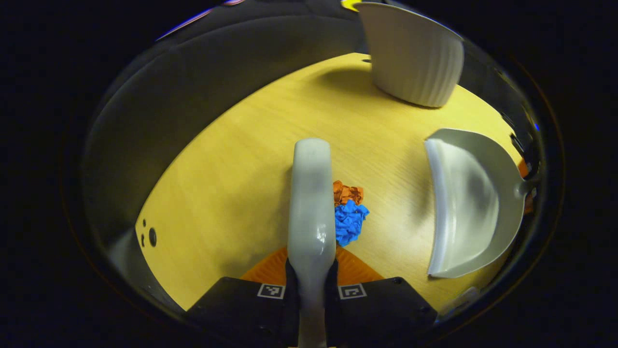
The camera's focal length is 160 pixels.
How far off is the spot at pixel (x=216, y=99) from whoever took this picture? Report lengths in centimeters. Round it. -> 23 centimeters from the camera.
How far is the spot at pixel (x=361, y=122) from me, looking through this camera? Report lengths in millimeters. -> It's roughly 208 millimeters from the lens.
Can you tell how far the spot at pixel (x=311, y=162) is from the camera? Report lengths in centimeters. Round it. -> It's about 14 centimeters away.
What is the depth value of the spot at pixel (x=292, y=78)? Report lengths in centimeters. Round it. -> Approximately 30 centimeters.
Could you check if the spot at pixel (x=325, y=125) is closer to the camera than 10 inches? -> yes
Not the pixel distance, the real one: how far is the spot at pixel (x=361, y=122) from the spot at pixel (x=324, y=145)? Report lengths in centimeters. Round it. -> Roughly 11 centimeters.
